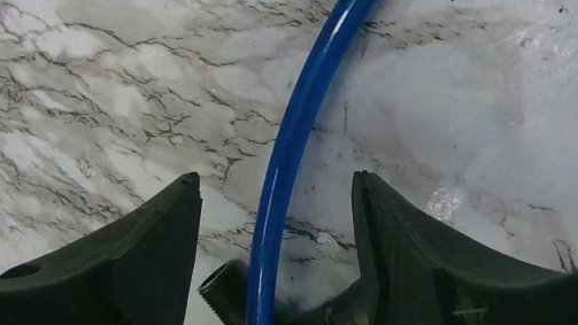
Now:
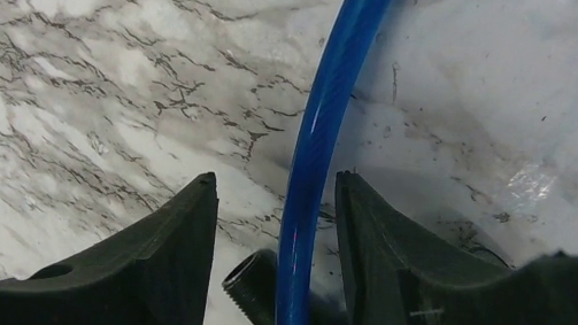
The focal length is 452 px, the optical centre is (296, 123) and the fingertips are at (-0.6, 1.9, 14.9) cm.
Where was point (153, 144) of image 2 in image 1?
[139, 167]
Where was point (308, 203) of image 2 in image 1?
[278, 213]
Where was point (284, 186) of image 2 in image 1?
[255, 202]
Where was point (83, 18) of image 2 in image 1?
[84, 59]
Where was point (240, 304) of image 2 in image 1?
[214, 307]
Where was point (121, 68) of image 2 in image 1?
[115, 101]
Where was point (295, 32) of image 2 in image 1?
[269, 77]
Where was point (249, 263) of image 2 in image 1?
[222, 271]
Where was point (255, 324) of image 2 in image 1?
[226, 324]
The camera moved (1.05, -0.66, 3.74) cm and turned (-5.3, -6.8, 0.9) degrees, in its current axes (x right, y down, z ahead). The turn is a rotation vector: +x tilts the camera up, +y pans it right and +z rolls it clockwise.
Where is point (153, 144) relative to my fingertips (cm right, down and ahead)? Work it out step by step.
Same point in image 1: (139, 167)
Lens distortion: small
With the camera's turn undone = (139, 167) rotated by (5.3, 6.8, -0.9) degrees = (198, 126)
Disparity in x = 198 - 153 = 45 px
Pixels from centre = 198 - 296 = -98 px
Depth = (focal length × move right - pixels from centre × move ahead) / disparity = (452 × 1.05 - (-98) × 3.74) / 45 = (474.6 - (-366.52)) / 45 = 841.12 / 45 = 18.7 cm
Right of the camera = (x - centre x) × depth / focal length = (153 - 296) × 18.7 / 452 = -5.9 cm
Down from the camera = (y - centre y) × depth / focal length = (144 - 123) × 18.7 / 452 = 0.9 cm
From the fingertips = (right, down, depth) - fingertips = (-5.9, 0.9, 18.7) - (-0.6, 1.9, 14.9) = (-5.3, -1.0, 3.8) cm
Would closing now pinch that exact spot? no
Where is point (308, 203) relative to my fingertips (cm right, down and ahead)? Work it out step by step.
Same point in image 1: (278, 213)
Lens distortion: small
With the camera's turn undone = (278, 213) rotated by (5.3, 6.8, -0.9) degrees = (333, 170)
Disparity in y = 170 - 203 = -33 px
Pixels from centre = 170 - 123 = 47 px
Depth = (focal length × move down - pixels from centre × move ahead) / disparity = (452 × (-0.66) - 47 × 3.74) / (-33) = (-298.32 - 175.78) / (-33) = -474.1 / (-33) = 14.4 cm
Right of the camera = (x - centre x) × depth / focal length = (308 - 296) × 14.4 / 452 = 0.4 cm
Down from the camera = (y - centre y) × depth / focal length = (203 - 123) × 14.4 / 452 = 2.5 cm
From the fingertips = (right, down, depth) - fingertips = (0.4, 2.5, 14.4) - (-0.6, 1.9, 14.9) = (1.0, 0.6, -0.5) cm
Would closing now pinch that exact spot? yes
